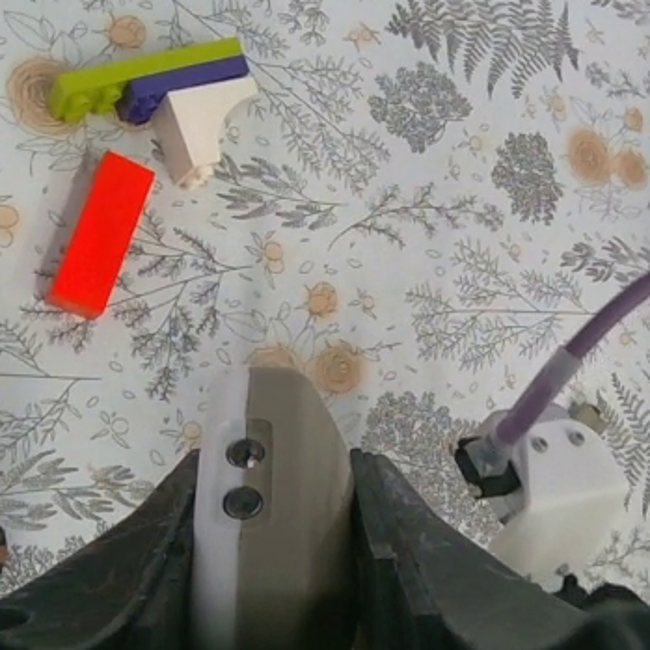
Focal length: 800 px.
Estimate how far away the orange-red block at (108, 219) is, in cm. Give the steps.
Actual size ~ 7.8 cm
Edges: (73, 311), (131, 160)
Size in the image = sqrt((131 - 73)**2 + (311 - 160)**2) = 162 px
Distance = focal length * actual size / size in the image = 800 * 7.8 / 162 = 38.5 cm
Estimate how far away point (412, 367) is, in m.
0.471
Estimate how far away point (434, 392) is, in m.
0.476
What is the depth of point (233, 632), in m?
0.095
